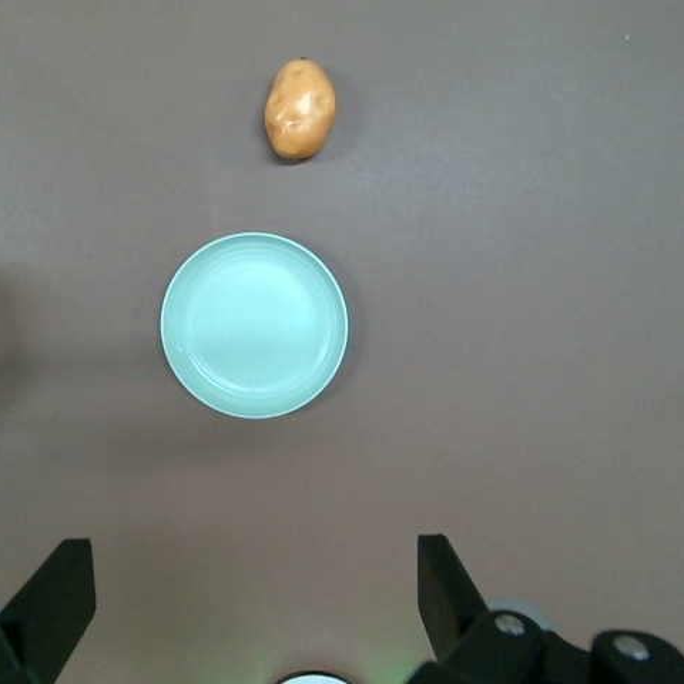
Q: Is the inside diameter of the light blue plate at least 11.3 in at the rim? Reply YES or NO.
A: NO
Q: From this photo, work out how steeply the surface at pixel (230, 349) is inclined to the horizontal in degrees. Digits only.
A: 1
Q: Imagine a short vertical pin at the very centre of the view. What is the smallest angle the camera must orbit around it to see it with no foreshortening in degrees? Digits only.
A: 80
